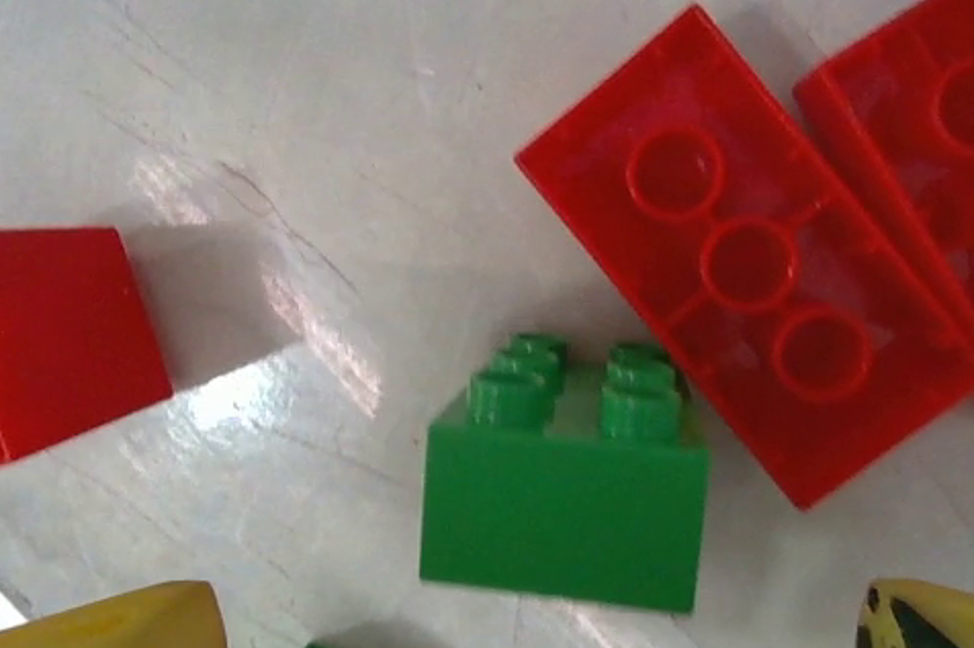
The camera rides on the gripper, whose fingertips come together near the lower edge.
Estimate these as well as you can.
planar gripper move to the green lego seen at (565, 471): right: 0.1 inches / up: 0.7 inches
the green lego seen at (565, 471) depth from viewpoint: 3.5 inches
